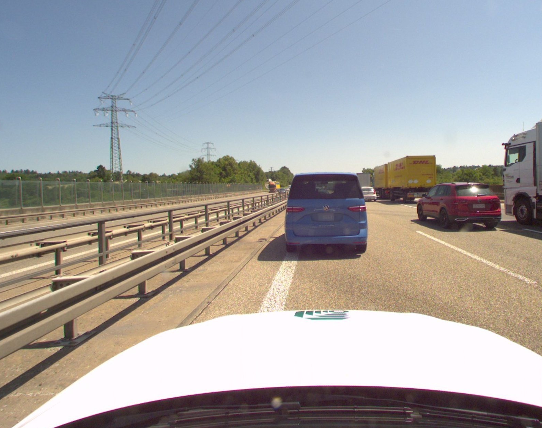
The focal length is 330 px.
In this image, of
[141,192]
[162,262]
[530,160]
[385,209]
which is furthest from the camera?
[141,192]

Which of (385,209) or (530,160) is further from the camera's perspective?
(385,209)

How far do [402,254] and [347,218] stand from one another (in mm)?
1465

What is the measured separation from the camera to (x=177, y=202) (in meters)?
59.0

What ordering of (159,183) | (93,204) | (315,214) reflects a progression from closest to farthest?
(315,214) → (93,204) → (159,183)

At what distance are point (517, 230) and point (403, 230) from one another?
3.66 metres

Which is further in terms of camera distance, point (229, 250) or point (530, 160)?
point (530, 160)

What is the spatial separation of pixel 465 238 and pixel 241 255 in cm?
627

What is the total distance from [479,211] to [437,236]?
7.04 feet

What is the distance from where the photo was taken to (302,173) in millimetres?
7258

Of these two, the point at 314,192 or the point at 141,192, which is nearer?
the point at 314,192

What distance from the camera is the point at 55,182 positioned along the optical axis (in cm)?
3363

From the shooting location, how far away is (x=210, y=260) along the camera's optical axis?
703 cm

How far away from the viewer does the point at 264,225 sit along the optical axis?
12.9 m

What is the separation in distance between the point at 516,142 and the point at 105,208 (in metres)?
37.9

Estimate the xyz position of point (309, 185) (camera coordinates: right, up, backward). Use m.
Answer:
(0.92, 0.65, -7.60)

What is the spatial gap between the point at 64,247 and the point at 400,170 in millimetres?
27194

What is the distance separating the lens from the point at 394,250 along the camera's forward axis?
7.62 meters

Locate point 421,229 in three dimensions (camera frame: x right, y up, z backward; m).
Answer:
(5.25, -0.55, -10.93)

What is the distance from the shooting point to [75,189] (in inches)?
1407

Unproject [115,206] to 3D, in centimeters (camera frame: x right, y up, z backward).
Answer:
(-1780, 110, -4209)

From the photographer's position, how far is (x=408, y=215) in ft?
54.6

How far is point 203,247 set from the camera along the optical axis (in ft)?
20.5
